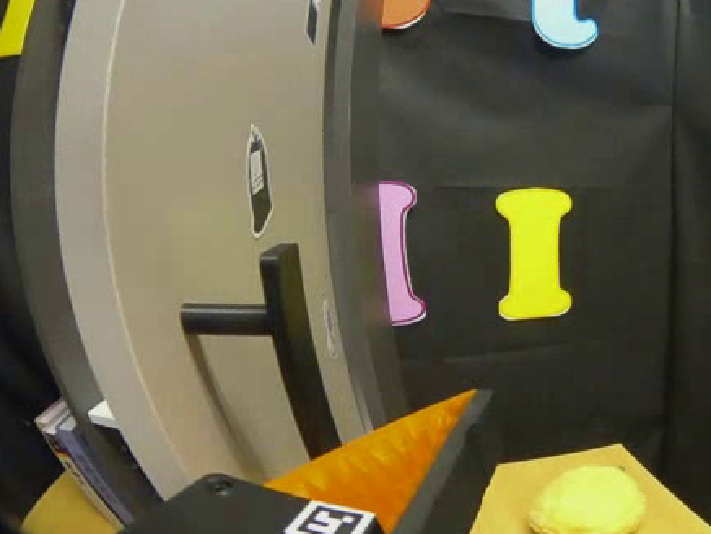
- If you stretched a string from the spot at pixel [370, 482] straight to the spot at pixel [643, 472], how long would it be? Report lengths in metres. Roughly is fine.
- 0.89 metres
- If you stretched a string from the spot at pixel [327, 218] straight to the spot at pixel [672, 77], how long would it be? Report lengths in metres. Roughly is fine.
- 0.90 metres
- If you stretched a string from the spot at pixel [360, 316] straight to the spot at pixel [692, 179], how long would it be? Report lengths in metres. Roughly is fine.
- 0.82 metres
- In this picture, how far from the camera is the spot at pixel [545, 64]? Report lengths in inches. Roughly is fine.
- 35 inches
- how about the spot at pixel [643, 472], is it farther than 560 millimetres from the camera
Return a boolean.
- True
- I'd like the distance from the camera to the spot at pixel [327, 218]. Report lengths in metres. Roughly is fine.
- 0.43 metres
